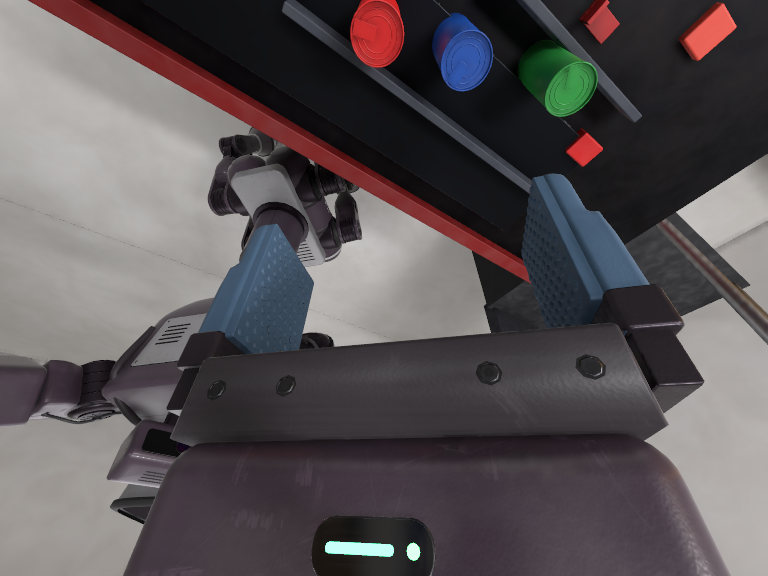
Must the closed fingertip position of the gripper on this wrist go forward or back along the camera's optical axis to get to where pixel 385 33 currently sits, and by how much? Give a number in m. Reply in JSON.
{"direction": "forward", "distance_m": 0.206}

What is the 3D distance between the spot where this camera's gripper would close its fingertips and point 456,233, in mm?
542

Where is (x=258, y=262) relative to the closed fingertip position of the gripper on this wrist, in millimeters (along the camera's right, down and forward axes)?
(-53, 11, -18)

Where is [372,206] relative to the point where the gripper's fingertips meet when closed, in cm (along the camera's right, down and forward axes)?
(-7.3, -44.1, 164.3)

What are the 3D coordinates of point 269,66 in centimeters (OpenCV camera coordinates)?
(-16.1, -31.2, 44.1)

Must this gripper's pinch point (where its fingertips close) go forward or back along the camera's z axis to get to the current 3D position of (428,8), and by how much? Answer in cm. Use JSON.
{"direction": "forward", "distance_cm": 26.5}

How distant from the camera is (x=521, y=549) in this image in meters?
0.043

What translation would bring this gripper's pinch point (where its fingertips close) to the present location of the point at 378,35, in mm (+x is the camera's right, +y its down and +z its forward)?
(-14, -252, 207)

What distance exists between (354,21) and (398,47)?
52 mm

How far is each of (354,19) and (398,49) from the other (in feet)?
0.175

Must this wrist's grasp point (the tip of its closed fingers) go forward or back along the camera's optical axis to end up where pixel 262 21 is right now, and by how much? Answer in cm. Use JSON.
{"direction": "forward", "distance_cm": 27.5}

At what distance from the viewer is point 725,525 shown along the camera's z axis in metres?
1.554

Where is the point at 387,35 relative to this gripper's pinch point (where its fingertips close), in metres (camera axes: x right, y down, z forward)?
(-0.004, -0.252, 0.207)

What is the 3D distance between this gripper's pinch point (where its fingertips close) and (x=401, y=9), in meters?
0.426

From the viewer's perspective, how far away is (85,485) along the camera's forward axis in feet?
9.119

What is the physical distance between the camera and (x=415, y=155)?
53.5cm

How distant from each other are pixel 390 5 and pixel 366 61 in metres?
0.055

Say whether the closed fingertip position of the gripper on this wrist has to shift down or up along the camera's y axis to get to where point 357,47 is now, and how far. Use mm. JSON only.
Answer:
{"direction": "up", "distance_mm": 245}

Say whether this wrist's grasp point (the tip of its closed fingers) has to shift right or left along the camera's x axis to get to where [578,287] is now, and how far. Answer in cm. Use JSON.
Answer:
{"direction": "right", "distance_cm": 4.1}

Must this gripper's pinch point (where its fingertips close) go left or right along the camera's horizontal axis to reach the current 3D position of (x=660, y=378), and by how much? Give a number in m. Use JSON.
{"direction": "right", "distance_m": 0.045}
